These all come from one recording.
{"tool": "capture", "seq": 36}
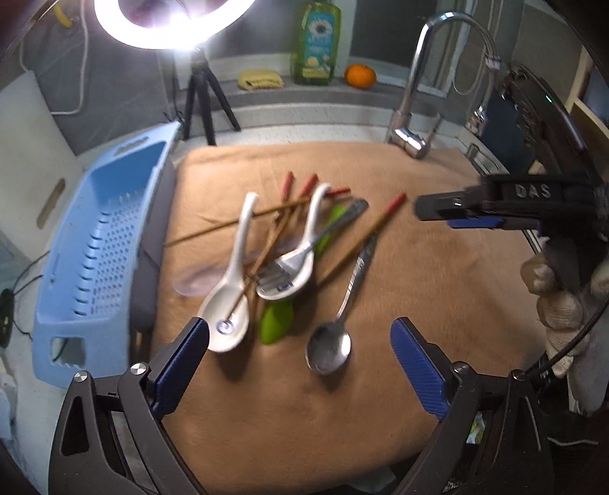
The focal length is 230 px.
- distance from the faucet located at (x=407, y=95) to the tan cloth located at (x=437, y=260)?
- It comes to 0.286 meters.
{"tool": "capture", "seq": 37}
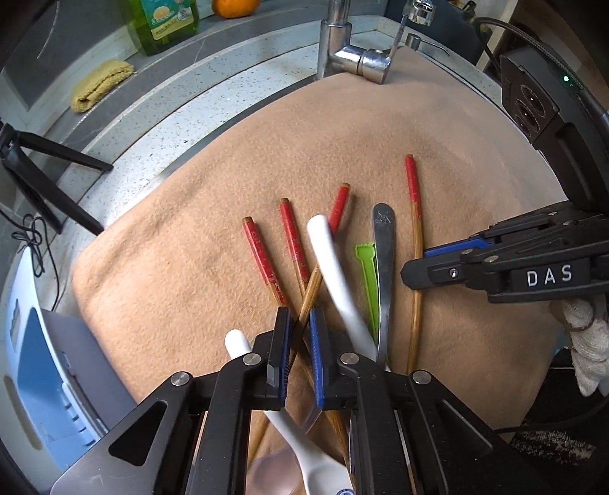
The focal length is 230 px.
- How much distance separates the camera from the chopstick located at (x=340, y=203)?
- Approximately 0.157 meters.
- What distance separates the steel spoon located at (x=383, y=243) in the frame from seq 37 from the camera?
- The camera is 0.151 meters from the steel spoon located at (x=383, y=243) in the frame from seq 37.
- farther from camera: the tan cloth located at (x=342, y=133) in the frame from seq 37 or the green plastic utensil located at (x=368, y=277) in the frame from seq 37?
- the tan cloth
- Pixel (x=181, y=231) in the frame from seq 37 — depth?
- I'd estimate 0.153 meters.
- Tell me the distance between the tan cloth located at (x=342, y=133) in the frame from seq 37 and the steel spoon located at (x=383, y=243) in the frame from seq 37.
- The distance is about 0.101 meters.
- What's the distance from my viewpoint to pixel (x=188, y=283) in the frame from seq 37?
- Close to 0.143 meters.
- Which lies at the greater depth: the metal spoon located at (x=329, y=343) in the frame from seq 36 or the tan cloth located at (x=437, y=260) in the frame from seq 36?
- That would be the tan cloth.
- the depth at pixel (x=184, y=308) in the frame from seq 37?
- Estimated at 0.138 meters.
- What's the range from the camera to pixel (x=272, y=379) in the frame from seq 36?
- It's roughly 0.174 meters from the lens.
